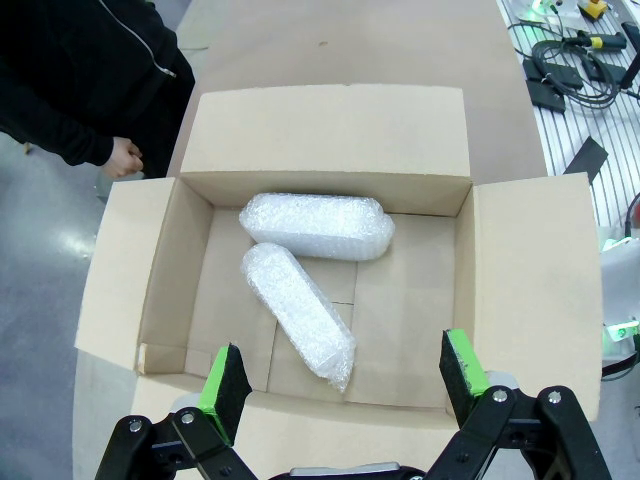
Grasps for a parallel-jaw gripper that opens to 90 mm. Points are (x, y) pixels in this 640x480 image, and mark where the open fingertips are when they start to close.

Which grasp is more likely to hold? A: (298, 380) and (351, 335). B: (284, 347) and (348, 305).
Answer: B

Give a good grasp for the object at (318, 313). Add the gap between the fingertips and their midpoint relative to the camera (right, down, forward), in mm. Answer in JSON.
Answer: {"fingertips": [[279, 333], [333, 292]], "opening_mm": 77, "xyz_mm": [-14, 76, 399]}

